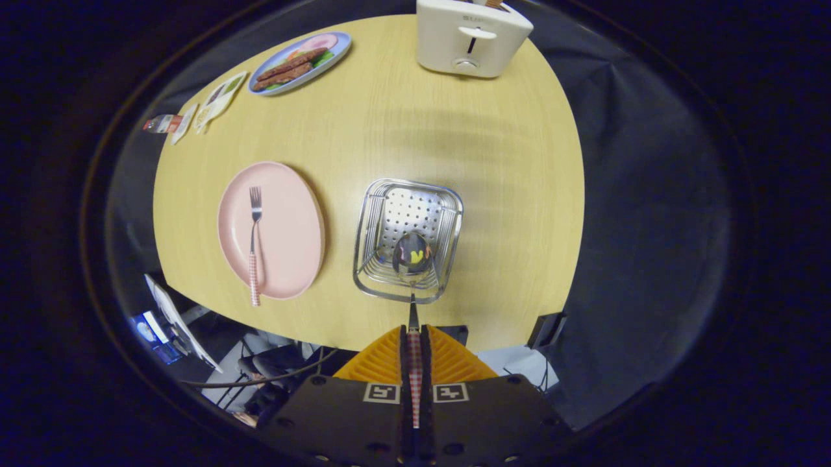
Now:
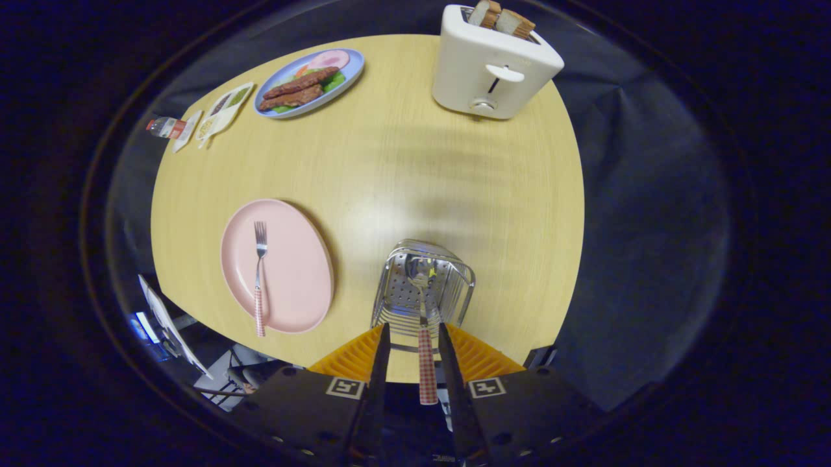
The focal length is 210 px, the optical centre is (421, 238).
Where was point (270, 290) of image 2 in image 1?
[265, 255]
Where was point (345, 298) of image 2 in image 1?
[338, 258]
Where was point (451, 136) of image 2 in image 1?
[438, 95]
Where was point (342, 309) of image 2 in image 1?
[335, 270]
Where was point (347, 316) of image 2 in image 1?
[340, 276]
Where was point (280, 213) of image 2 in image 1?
[275, 175]
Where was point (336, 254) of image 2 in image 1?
[328, 212]
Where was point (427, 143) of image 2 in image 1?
[415, 101]
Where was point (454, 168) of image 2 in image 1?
[442, 123]
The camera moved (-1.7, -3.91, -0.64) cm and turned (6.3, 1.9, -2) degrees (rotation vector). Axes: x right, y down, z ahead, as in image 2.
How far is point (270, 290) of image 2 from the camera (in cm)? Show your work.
Same point in image 1: (265, 255)
Lens distortion: too large to triangulate
Depth ≈ 24.3 cm
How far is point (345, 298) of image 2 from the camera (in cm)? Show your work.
Same point in image 1: (338, 258)
Lens distortion: too large to triangulate
Depth ≈ 25.4 cm
